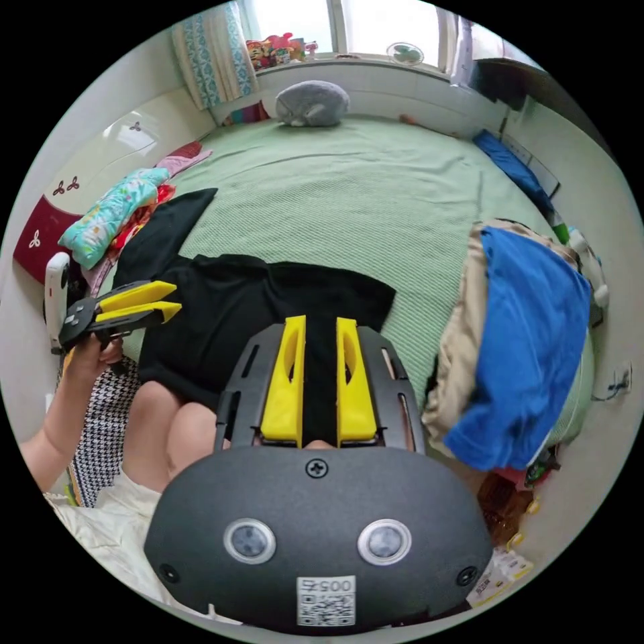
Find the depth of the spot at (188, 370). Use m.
approx. 0.277 metres
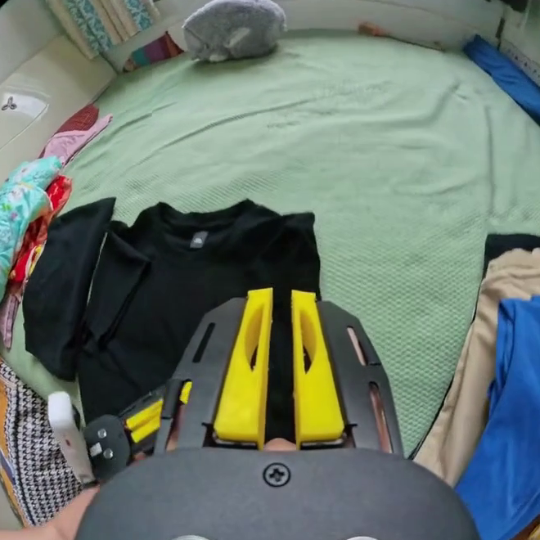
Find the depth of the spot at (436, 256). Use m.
approx. 0.259 metres
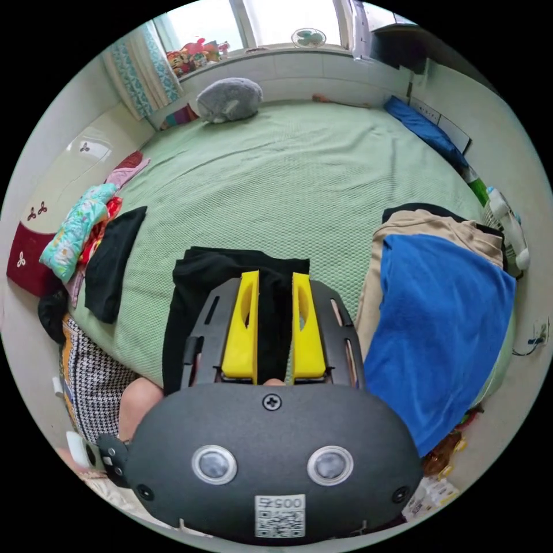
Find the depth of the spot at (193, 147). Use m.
approx. 0.569 metres
